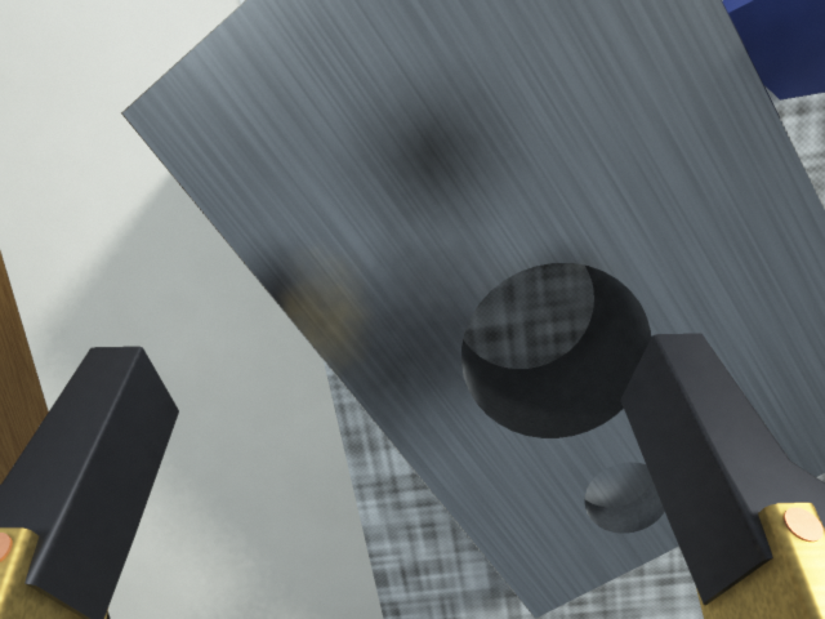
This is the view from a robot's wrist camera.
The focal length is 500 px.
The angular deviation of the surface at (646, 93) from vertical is 90°.
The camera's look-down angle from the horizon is 73°.
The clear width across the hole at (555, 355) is 5 cm.
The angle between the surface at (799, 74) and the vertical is 0°.
